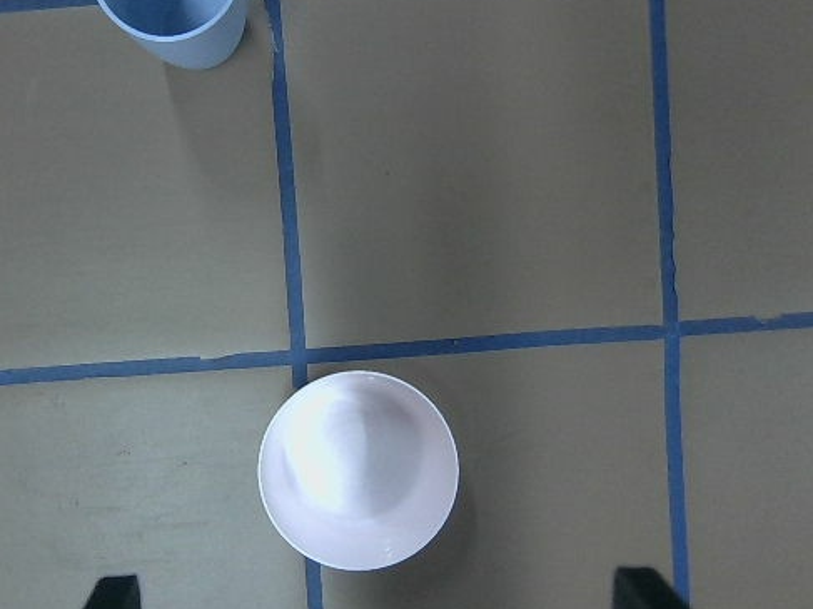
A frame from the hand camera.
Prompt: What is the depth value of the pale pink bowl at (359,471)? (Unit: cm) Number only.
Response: 49.5

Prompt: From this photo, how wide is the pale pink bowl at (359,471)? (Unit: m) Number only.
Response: 0.120

